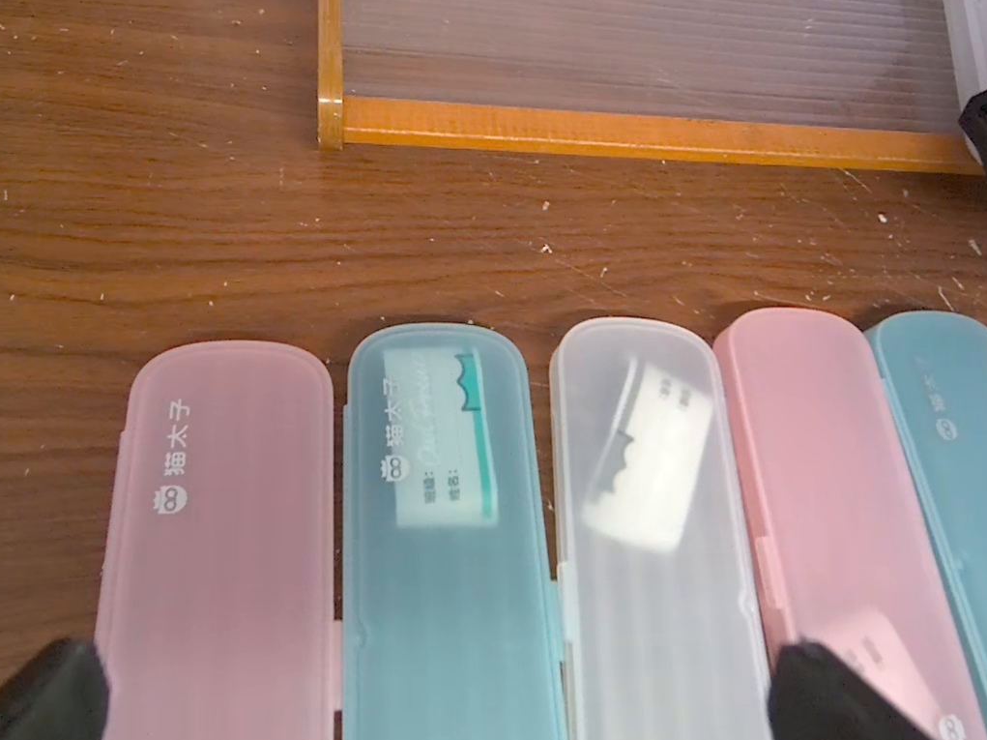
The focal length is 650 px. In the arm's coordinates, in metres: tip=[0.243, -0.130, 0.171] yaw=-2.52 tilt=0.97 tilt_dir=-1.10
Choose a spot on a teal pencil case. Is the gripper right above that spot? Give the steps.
Teal pencil case: at (452, 713)
Where the gripper would land: (367, 653)
Error right in the picture ≈ 0.029 m
Error up in the picture ≈ -0.017 m
Picture right, in the arm's axes = (cos(yaw), sin(yaw)) = (cos(-2.52), sin(-2.52)) = (-0.813, -0.582)
Picture up, in the arm's axes = (-sin(yaw), cos(yaw)) = (0.582, -0.813)
Move = error right * picture right + error up * picture up = 0.029 * (-0.813, -0.582) + (-0.017) * (0.582, -0.813) = (-0.033, -0.003) m
Target = tip + move = (0.243, -0.130) + (-0.033, -0.003) = (0.210, -0.133) m
Length of the move = sqrt((-0.033)^2 + (-0.003)^2) = 0.033 m
Lined up (within 0.02 m)? 0.033 >= 0.02, so no
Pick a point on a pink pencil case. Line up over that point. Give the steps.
Pink pencil case: at (215, 616)
Where the gripper would land: (367, 653)
Error right in the picture ≈ -0.050 m
Error up in the picture ≈ 0.010 m
Picture right, in the arm's axes = (cos(yaw), sin(yaw)) = (cos(-2.52), sin(-2.52)) = (-0.813, -0.582)
Picture up, in the arm's axes = (-sin(yaw), cos(yaw)) = (0.582, -0.813)
Move = error right * picture right + error up * picture up = -0.050 * (-0.813, -0.582) + 0.010 * (0.582, -0.813) = (0.046, 0.021) m
Target = tip + move = (0.243, -0.130) + (0.046, 0.021) = (0.289, -0.109) m
Length of the move = sqrt(0.046^2 + 0.021^2) = 0.051 m
Already lined up (within 0.02 m)? 0.051 >= 0.02, so no
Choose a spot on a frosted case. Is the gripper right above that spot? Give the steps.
Frosted case: at (665, 649)
Where the gripper would land: (367, 653)
Error right in the picture ≈ 0.109 m
Error up in the picture ≈ 0.001 m
Picture right, in the arm's axes = (cos(yaw), sin(yaw)) = (cos(-2.52), sin(-2.52)) = (-0.813, -0.582)
Picture up, in the arm's axes = (-sin(yaw), cos(yaw)) = (0.582, -0.813)
Move = error right * picture right + error up * picture up = 0.109 * (-0.813, -0.582) + 0.001 * (0.582, -0.813) = (-0.088, -0.064) m
Target = tip + move = (0.243, -0.130) + (-0.088, -0.064) = (0.155, -0.194) m
Length of the move = sqrt((-0.088)^2 + (-0.064)^2) = 0.109 m
Lined up (within 0.02 m)? 0.109 >= 0.02, so no
